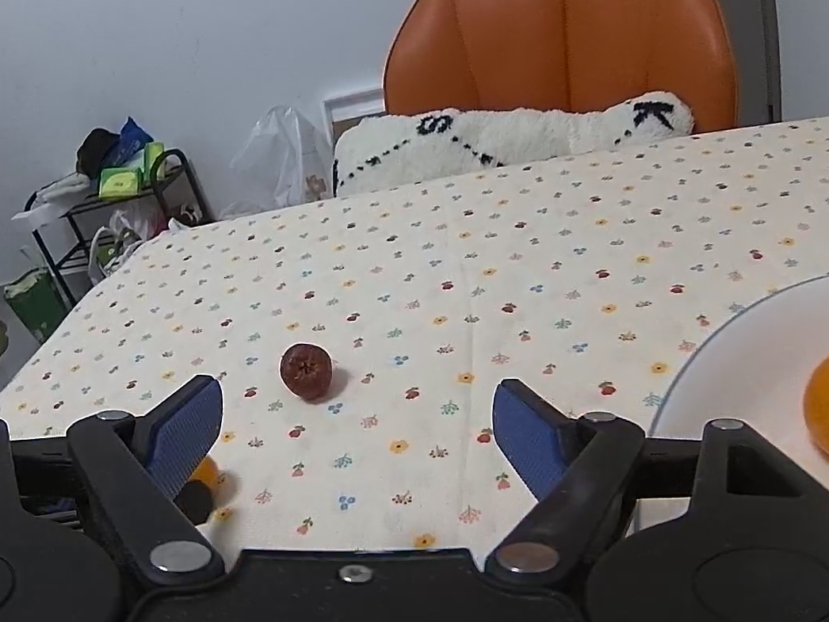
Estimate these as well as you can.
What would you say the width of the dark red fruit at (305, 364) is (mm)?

25

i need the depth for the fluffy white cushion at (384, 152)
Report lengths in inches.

29

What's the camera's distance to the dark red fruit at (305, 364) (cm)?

27

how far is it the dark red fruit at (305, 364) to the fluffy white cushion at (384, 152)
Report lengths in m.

0.50

